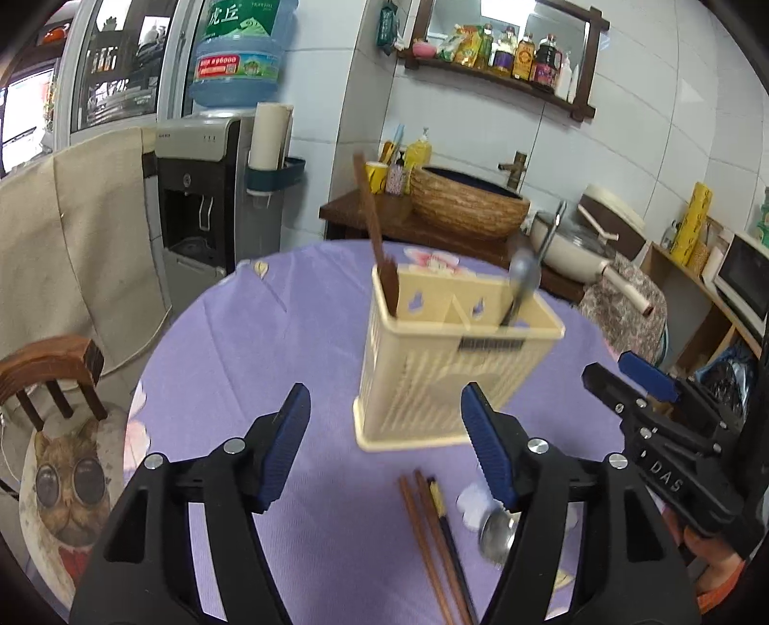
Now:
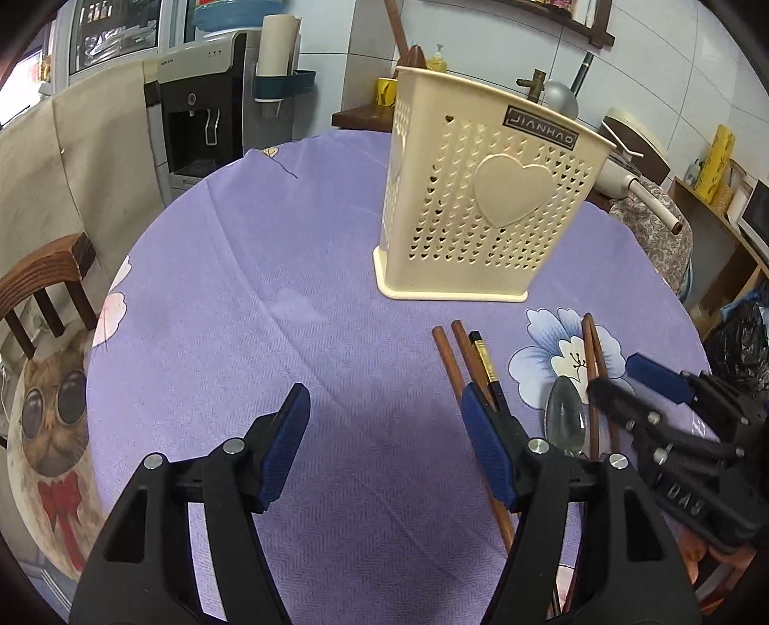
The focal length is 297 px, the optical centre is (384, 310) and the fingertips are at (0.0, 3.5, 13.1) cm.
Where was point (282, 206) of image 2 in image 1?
[273, 343]
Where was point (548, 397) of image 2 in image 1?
[486, 521]
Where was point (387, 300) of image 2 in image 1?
[363, 453]
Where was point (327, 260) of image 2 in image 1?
[315, 412]
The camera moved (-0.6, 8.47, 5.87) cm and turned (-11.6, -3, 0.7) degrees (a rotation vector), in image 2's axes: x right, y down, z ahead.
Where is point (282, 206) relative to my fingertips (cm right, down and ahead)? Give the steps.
Same point in image 1: (273, 343)
Lens distortion: too large to triangulate
Depth by eye ≈ 28.0 cm
Right of the camera ≈ -10.6 cm
Down from the camera ≈ -10.8 cm
From the fingertips = (right, down, depth) − fingertips = (-10.6, -10.8, 28.0) − (0.0, 3.5, 13.1) = (-10.6, -14.3, 14.9) cm
Between the fingers? no
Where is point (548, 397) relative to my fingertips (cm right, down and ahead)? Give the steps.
Same point in image 1: (486, 521)
Lens distortion: too large to triangulate
Depth by eye ≈ 16.6 cm
Right of the camera ≈ 10.7 cm
Down from the camera ≈ 5.7 cm
From the fingertips = (right, down, depth) − fingertips = (10.7, 5.7, 16.6) − (0.0, 3.5, 13.1) = (10.7, 2.2, 3.5) cm
Between the fingers? no
